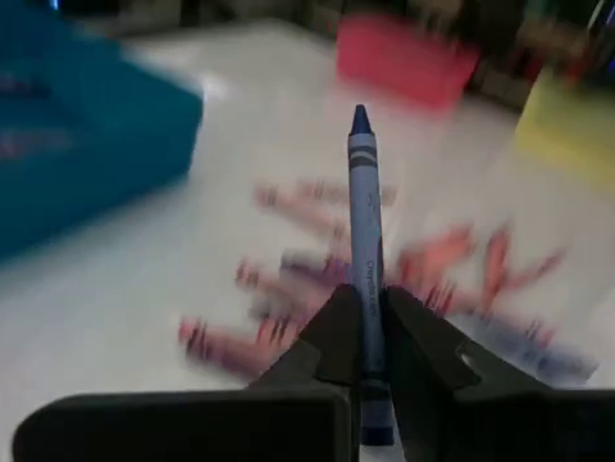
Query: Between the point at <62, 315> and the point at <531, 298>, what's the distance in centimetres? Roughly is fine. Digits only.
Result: 30
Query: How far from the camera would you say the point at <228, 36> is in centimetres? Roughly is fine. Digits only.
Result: 61
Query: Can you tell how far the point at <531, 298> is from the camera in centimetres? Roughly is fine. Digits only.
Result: 29
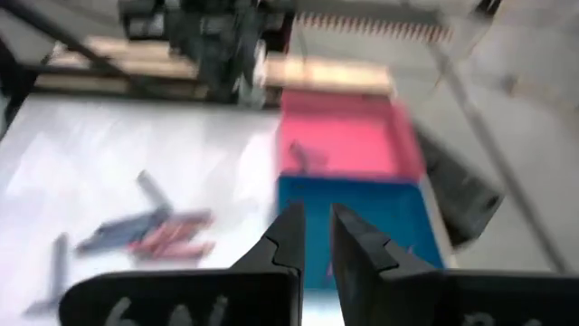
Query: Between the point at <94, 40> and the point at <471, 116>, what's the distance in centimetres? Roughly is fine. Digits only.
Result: 232
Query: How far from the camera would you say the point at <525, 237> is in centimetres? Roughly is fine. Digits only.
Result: 160
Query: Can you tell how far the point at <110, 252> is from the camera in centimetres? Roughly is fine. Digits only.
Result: 42
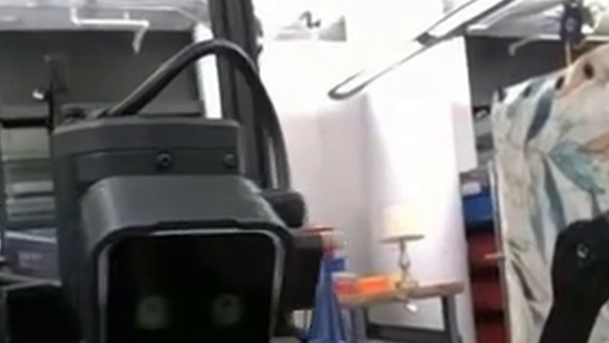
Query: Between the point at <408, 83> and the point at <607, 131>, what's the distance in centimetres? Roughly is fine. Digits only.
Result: 252
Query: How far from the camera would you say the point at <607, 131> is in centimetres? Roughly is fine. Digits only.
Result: 213
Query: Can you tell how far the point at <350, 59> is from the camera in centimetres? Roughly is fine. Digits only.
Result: 452
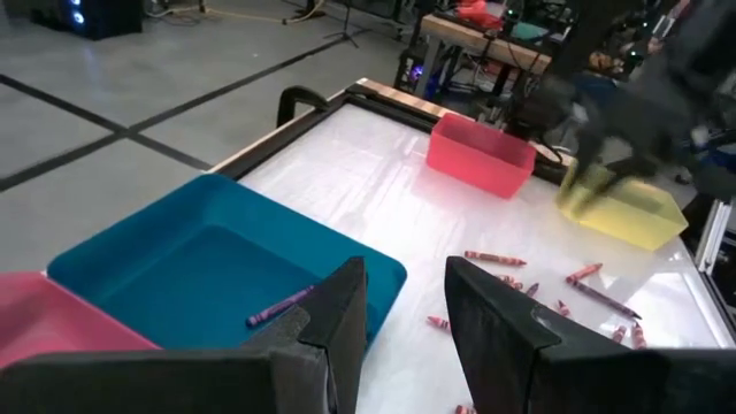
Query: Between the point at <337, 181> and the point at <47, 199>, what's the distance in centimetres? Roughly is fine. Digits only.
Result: 146
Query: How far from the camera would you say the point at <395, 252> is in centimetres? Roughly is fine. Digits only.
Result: 51
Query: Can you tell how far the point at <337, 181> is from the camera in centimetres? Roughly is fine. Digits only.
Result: 61
